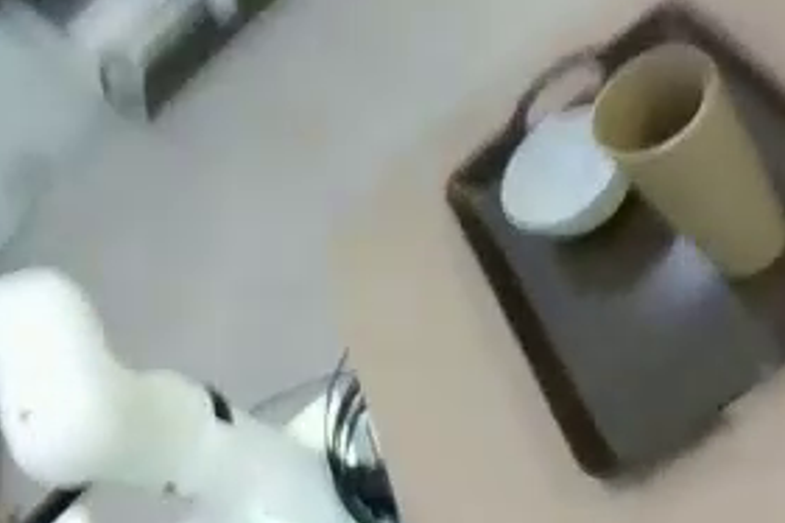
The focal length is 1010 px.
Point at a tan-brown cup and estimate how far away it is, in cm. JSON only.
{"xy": [663, 149], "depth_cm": 58.3}
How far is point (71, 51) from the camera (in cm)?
374.8
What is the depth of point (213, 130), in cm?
344.1
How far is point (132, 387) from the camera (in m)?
0.843
